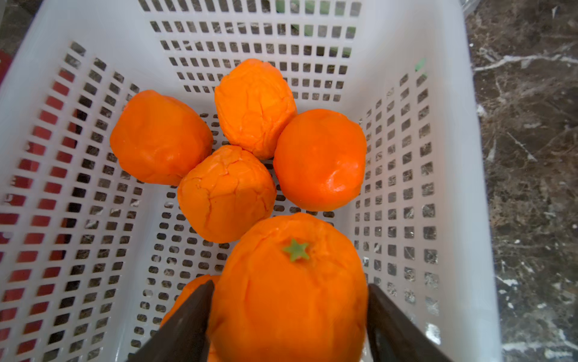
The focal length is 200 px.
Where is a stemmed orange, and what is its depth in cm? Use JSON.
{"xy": [290, 275], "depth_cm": 7.3}
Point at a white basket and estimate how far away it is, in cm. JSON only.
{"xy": [406, 47], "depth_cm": 13.7}
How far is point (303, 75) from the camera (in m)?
0.177
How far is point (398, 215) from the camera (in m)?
0.123
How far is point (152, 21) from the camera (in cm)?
15.8
